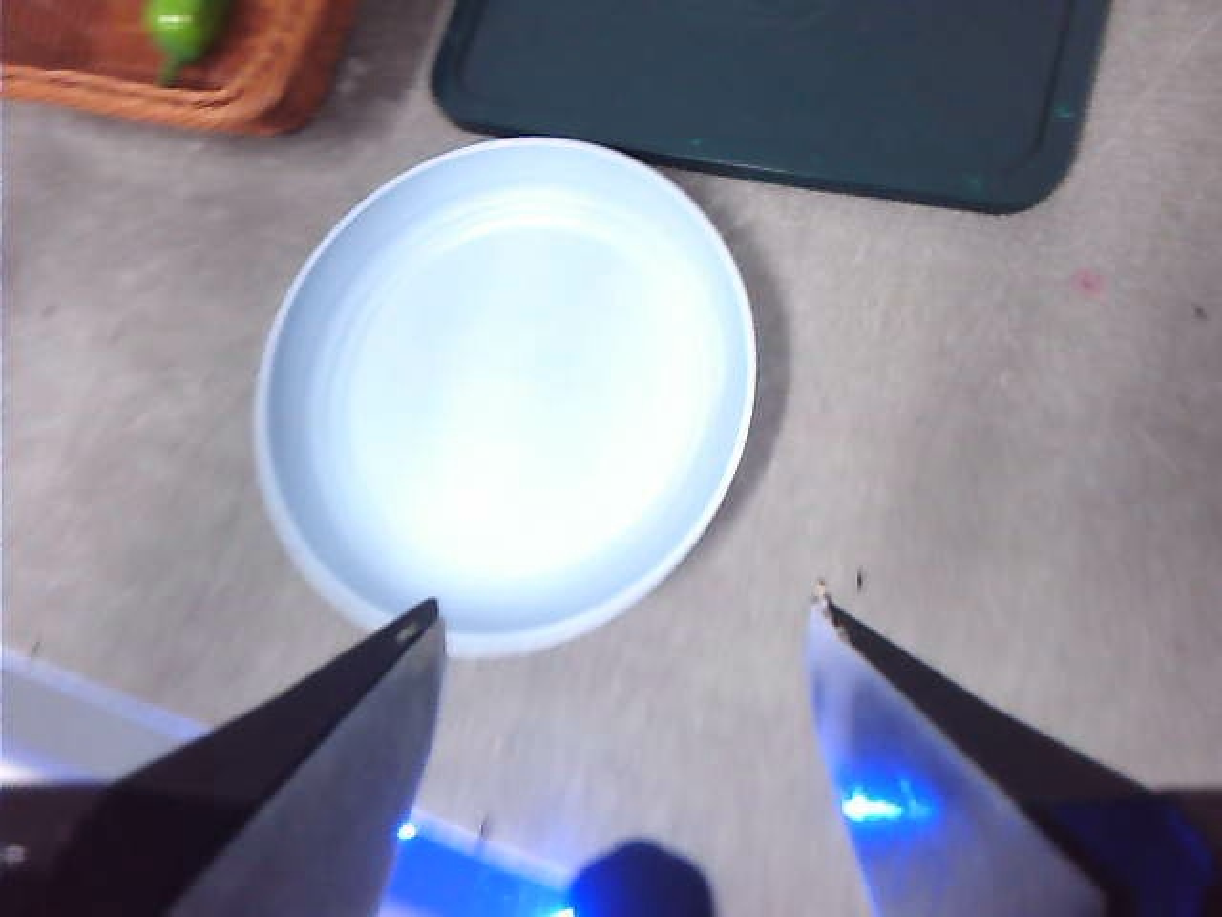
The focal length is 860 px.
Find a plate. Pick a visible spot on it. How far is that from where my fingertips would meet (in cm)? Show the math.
Where the fingertips would meet: pixel (633, 662), depth ≈ 12.3 cm
Plate: pixel (506, 373), depth ≈ 35.2 cm
Forward = object depth − fingertip depth = 35.2 − 12.3 = 22.9 cm
Right of the fingertips ≈ -5.0 cm
Down from the fingertips ≈ -6.3 cm
Distance = √(forward² + right² + down²) = √(22.9² + (-5.0)² + (-6.3)²) = 24.3 cm
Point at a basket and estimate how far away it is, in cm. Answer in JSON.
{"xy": [86, 56], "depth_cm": 42.7}
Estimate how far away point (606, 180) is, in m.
0.347
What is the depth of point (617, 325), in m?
0.346
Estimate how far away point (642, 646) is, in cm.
31.6
